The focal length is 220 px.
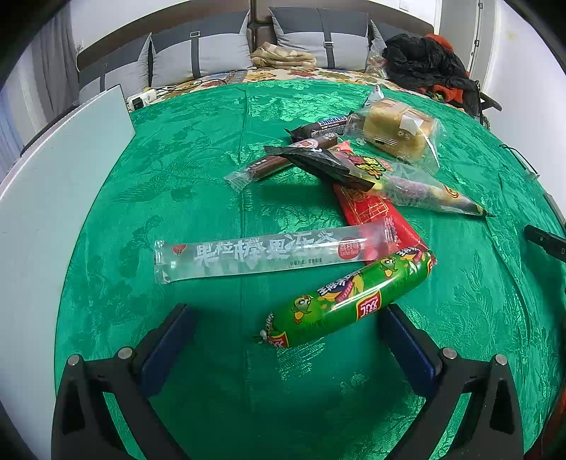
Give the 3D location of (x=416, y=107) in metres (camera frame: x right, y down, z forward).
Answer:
(0.297, -0.309, 0.358)

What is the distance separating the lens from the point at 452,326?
0.103 meters

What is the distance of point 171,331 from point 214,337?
0.094 feet

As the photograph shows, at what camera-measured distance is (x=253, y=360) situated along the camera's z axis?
0.326 feet

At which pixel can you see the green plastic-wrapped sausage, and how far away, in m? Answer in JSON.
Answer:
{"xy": [348, 299], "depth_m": 0.098}

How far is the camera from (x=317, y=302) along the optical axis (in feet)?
0.318

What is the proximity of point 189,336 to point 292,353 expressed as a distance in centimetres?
5.5

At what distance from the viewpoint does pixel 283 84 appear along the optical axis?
0.378 metres

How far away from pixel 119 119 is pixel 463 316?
17.89 inches

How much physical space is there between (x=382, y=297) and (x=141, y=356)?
11.2 cm

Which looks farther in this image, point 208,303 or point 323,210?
point 323,210

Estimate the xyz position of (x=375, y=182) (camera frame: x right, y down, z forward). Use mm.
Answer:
(54, -37, 121)

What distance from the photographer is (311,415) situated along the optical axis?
82 mm

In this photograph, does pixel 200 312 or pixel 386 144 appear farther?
pixel 386 144

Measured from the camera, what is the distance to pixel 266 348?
0.339ft

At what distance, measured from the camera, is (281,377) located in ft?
0.310

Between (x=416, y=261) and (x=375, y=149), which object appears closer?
(x=416, y=261)

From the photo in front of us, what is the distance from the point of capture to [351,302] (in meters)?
0.097
